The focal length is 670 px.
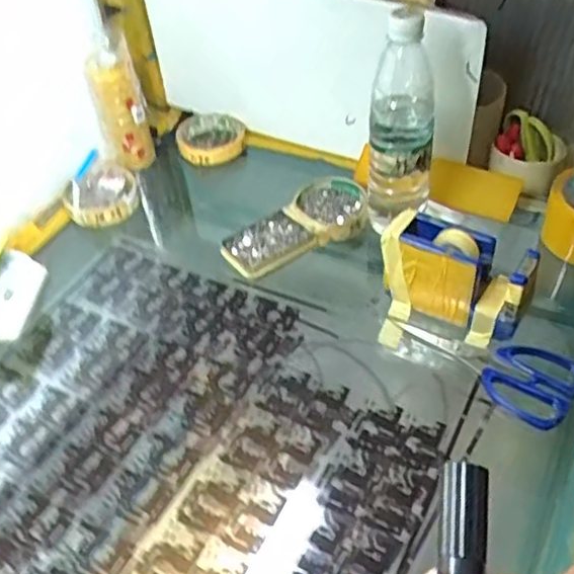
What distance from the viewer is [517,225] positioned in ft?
2.583

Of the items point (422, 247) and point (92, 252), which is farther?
point (92, 252)

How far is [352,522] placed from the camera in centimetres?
50.0

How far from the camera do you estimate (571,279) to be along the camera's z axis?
0.852 m

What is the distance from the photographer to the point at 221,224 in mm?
1075

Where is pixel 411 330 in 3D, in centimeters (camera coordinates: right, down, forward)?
(12.0, 4.2, 63.7)

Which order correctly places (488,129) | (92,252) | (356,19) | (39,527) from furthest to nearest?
(92,252) → (488,129) → (356,19) → (39,527)

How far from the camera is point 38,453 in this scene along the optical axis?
0.571 metres

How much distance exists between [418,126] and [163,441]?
0.390 meters

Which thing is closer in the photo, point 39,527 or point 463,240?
point 39,527

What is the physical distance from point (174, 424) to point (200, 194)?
0.541 metres

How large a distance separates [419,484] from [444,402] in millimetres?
274

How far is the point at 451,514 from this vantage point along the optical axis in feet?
0.875

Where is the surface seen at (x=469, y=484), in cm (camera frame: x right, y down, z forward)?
(7.4, 8.1, 26.8)

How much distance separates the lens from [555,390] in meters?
0.564

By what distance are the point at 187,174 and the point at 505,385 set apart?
61.6 cm

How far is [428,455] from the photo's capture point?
0.535 meters

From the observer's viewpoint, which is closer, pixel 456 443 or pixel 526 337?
pixel 456 443

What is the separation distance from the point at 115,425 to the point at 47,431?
5.9 cm

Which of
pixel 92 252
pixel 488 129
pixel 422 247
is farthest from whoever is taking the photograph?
pixel 92 252

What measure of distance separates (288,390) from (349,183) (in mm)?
295

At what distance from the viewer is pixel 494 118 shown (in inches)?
30.01

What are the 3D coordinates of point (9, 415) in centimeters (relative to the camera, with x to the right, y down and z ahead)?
(-24.4, 11.4, 60.2)
